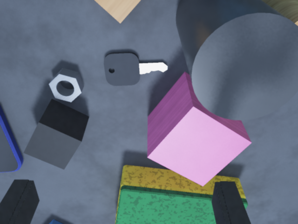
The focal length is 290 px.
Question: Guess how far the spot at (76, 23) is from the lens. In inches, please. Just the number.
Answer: 7.3

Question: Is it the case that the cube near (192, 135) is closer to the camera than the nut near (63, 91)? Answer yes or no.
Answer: Yes.

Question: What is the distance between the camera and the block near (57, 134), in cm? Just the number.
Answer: 19.5

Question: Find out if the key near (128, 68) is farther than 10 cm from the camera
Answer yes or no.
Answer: Yes.

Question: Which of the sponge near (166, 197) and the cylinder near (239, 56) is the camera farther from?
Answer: sponge

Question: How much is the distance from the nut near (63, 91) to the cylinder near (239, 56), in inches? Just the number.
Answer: 5.3

